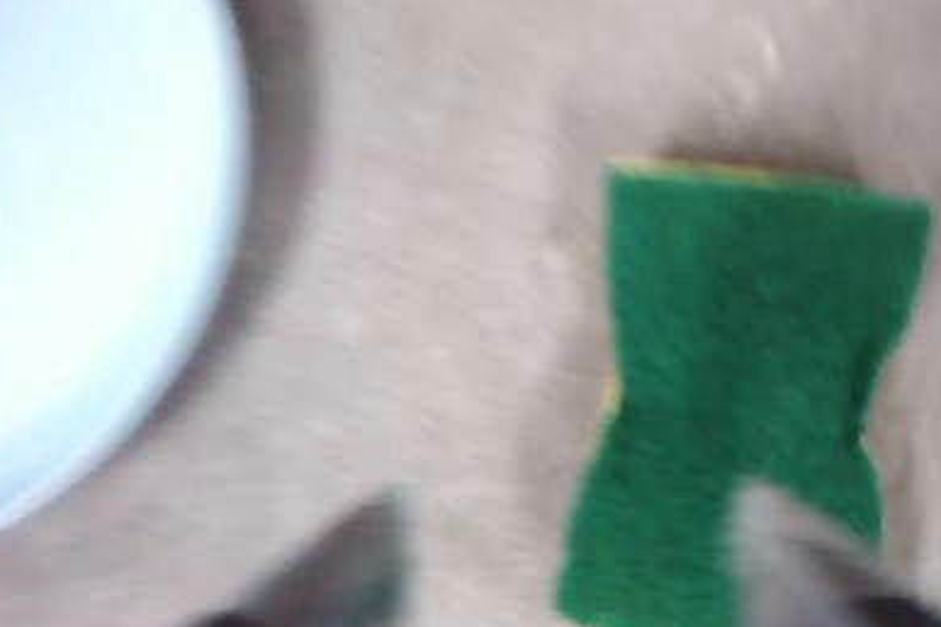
After a 50 mm push forward along its pointing axis, is the end effector still shy of the cloth at (750,414)?
Yes.
Looking at the image, does the cloth at (750,414) sit to the right of the end effector?
Yes.
